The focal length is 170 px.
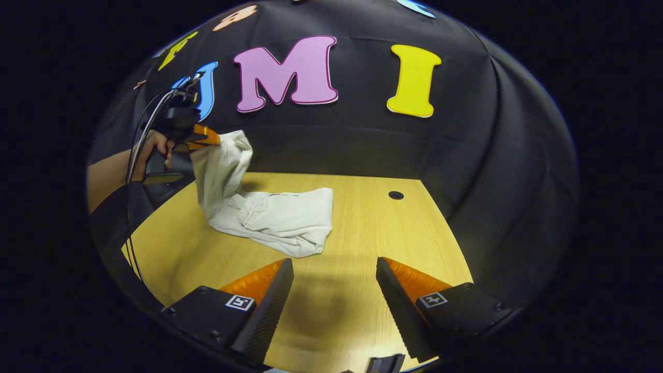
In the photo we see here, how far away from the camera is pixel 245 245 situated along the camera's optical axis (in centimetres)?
36.4

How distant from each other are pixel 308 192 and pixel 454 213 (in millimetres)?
658

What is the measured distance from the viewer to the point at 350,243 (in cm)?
37.5

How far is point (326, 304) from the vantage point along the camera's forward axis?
0.24 m

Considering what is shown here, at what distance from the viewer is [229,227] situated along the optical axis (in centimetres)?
40.7

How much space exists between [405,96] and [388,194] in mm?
379

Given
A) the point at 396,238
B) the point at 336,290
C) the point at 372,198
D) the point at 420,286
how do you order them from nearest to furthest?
the point at 420,286 → the point at 336,290 → the point at 396,238 → the point at 372,198

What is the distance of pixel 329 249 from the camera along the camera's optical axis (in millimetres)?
362

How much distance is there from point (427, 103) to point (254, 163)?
0.73 m

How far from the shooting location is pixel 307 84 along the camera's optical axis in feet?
1.34

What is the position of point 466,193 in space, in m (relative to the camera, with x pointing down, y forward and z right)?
(0.014, 0.542, 0.577)

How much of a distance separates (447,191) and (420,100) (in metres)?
0.44

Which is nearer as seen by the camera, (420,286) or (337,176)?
(420,286)

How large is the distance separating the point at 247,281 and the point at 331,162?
57.6cm

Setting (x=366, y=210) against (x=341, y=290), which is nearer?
(x=341, y=290)

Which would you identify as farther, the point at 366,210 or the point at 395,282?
the point at 366,210

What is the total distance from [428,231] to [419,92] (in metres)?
0.48

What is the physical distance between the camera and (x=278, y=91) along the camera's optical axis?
428mm

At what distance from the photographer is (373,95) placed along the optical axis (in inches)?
16.52

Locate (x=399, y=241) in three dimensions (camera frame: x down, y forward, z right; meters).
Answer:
(0.142, 0.366, 0.163)

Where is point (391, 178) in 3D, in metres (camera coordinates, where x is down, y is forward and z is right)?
(-0.056, 0.643, 0.242)

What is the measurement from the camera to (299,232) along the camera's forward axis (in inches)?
14.92

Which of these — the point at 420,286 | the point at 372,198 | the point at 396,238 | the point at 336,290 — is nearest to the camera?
the point at 420,286
